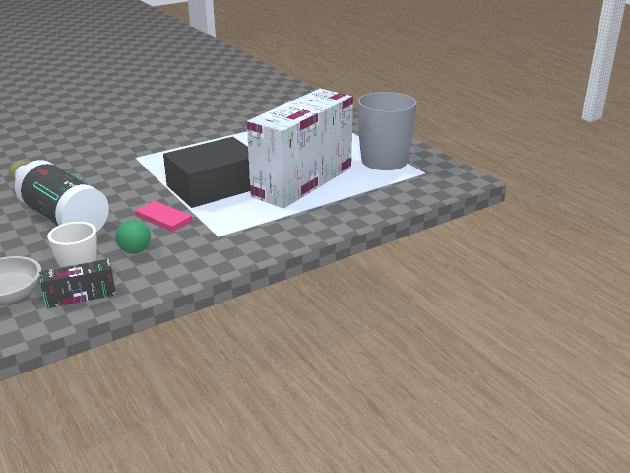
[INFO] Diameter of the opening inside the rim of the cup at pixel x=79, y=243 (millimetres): 44
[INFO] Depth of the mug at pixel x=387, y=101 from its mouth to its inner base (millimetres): 89
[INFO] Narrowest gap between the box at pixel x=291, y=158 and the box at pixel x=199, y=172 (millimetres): 5
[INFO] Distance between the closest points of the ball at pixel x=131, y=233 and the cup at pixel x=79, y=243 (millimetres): 25
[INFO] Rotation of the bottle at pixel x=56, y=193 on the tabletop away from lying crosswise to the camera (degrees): 44
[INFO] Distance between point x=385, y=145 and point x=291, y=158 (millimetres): 162
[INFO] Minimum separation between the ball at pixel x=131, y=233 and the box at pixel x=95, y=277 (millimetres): 52
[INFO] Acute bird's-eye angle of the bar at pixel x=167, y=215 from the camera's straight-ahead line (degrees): 53
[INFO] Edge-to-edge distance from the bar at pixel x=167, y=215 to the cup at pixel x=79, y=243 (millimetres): 100
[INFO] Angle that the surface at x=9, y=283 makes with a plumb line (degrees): 90
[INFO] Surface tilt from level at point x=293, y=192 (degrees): 90
